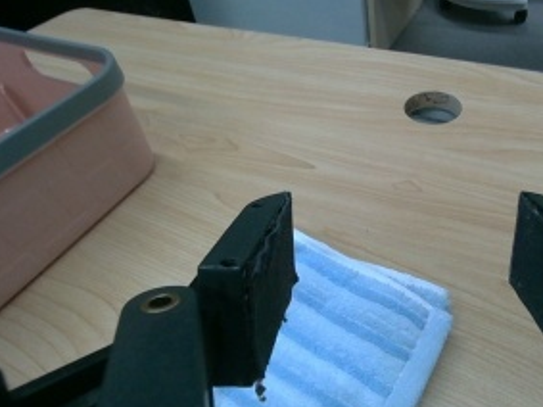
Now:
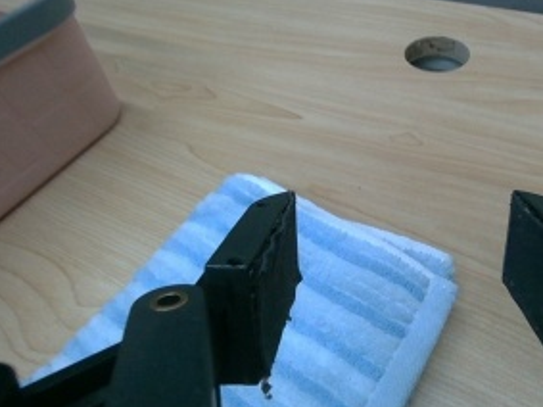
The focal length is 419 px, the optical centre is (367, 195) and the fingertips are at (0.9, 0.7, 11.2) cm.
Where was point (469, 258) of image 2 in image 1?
[463, 292]
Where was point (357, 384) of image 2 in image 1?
[370, 401]
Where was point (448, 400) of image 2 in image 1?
out of view
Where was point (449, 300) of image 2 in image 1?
[446, 328]
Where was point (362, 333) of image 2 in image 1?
[373, 357]
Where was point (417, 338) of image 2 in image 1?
[419, 361]
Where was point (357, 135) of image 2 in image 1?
[364, 183]
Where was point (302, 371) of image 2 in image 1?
[323, 390]
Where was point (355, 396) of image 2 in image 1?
out of view
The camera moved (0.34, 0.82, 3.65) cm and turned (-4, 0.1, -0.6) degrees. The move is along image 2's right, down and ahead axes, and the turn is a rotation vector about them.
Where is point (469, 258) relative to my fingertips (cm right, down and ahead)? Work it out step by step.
Match in image 1: (463, 292)
Lens distortion: small
With the camera's turn undone = (463, 292) rotated by (4, -0.1, 0.6) degrees = (460, 263)
Disparity in x = 460 - 469 = -9 px, too small to triangulate
Depth ≈ 20.4 cm
Right of the camera = (x - centre x) × depth / focal length = (469 - 367) × 20.4 / 419 = 5.0 cm
Down from the camera = (y - centre y) × depth / focal length = (258 - 195) × 20.4 / 419 = 3.1 cm
From the fingertips = (right, down, depth) - fingertips = (5.0, 3.1, 20.4) - (0.9, 0.7, 11.2) = (4.1, 2.4, 9.2) cm
Would closing now pinch that exact spot? no
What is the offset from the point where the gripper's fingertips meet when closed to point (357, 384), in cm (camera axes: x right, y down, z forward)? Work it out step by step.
Match in image 1: (370, 401)
Lens distortion: small
With the camera's turn undone = (370, 401) rotated by (4, -0.1, 0.6) degrees = (367, 366)
Disparity in y = 366 - 384 = -18 px
Pixels from centre = 366 - 195 = 171 px
Depth = (focal length × move down - pixels from centre × move ahead) / disparity = (419 × 0.82 - 171 × 3.65) / (-18) = (343.58 - 624.15) / (-18) = -280.57 / (-18) = 15.6 cm
Right of the camera = (x - centre x) × depth / focal length = (357 - 367) × 15.6 / 419 = -0.4 cm
Down from the camera = (y - centre y) × depth / focal length = (384 - 195) × 15.6 / 419 = 7.0 cm
From the fingertips = (right, down, depth) - fingertips = (-0.4, 7.0, 15.6) - (0.9, 0.7, 11.2) = (-1.3, 6.3, 4.4) cm
Would closing now pinch that exact spot? no
